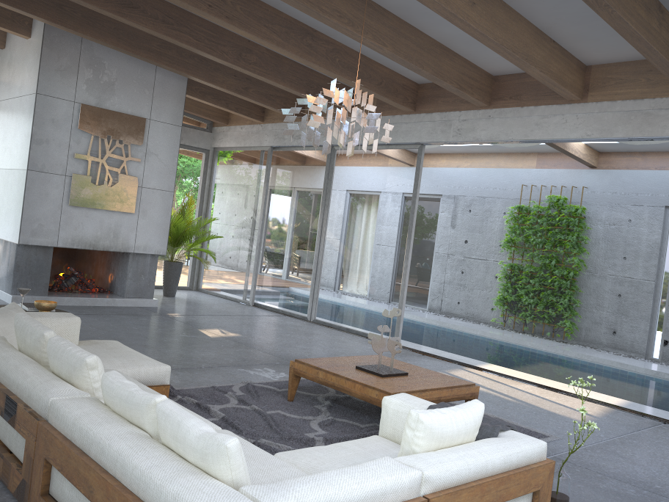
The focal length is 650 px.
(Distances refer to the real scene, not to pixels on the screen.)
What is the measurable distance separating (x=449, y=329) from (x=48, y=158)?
7.16 meters

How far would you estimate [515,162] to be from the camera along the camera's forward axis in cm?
1249

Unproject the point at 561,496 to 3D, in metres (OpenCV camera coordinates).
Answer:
(1.17, 1.26, 3.33)

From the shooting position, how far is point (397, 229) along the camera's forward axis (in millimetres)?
8930

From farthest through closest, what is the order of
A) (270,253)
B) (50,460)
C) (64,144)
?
(270,253) > (64,144) > (50,460)

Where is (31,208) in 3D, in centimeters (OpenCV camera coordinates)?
(-385, -54, 835)

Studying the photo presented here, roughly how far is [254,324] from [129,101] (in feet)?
11.6

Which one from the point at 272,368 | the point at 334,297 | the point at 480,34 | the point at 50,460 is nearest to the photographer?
the point at 50,460

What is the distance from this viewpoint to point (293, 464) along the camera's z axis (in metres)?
3.13

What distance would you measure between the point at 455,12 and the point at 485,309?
26.8 ft

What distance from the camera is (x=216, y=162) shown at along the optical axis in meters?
12.3

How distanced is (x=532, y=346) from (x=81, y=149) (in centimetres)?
755

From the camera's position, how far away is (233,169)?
11861mm

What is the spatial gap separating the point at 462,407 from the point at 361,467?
2.53 feet

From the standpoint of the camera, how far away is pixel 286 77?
860cm

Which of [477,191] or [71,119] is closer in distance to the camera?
[71,119]

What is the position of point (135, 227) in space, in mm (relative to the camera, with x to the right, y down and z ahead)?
(-2827, -340, 9308)

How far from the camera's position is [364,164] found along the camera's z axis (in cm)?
949

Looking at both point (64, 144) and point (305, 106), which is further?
point (305, 106)

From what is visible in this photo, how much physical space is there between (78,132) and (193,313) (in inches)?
115

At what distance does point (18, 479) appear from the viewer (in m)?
2.98

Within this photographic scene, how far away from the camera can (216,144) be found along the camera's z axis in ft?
40.2

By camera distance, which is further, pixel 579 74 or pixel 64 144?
pixel 64 144
